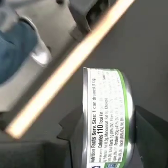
For the surface at (85, 84) versus the surface at (95, 14), closer to the camera is the surface at (85, 84).
Going straight from the green-labelled tin seen at (105, 112) to the surface at (161, 153) covers 0.035 m.
Between the surface at (161, 153) and the surface at (75, 99), the one lying at greater depth is the surface at (75, 99).
